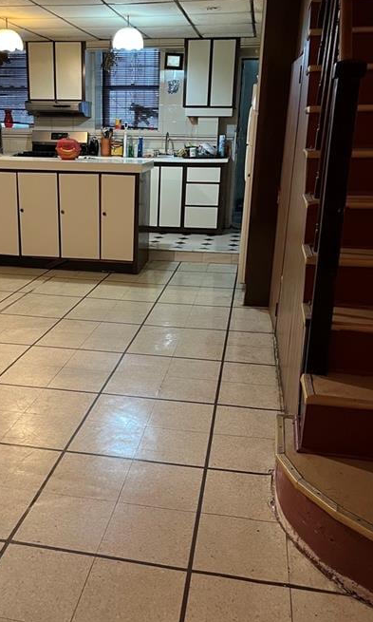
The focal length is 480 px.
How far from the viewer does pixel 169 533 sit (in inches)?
61.7

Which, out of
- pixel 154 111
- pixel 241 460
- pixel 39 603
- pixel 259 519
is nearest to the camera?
pixel 39 603

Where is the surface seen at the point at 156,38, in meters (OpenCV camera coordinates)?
(-0.40, -3.60, 6.23)

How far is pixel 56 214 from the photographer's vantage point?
4543 mm

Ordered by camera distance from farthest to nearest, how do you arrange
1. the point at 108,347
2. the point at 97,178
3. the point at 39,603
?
1. the point at 97,178
2. the point at 108,347
3. the point at 39,603

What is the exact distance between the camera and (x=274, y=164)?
11.4 feet

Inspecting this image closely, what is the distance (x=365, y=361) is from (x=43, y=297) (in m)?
2.83

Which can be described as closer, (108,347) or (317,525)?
(317,525)

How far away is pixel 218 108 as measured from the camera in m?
6.17

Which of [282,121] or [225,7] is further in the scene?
[225,7]

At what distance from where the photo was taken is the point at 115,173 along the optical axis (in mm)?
4337

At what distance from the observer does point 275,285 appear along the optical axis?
10.5 ft

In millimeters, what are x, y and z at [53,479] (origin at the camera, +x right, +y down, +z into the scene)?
(-493, 623, 1804)

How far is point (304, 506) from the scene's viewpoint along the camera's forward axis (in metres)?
1.48

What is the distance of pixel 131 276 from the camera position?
14.9 feet

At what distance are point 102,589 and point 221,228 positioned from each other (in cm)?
542

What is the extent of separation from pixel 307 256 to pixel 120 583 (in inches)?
48.4

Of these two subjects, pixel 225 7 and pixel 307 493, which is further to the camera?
pixel 225 7

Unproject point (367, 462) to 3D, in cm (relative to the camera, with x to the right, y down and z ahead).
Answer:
(60, 50, 159)

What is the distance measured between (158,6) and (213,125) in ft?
6.93

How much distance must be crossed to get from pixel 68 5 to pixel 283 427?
4.79 m

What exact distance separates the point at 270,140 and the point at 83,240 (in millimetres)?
2033

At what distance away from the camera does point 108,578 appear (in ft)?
4.60
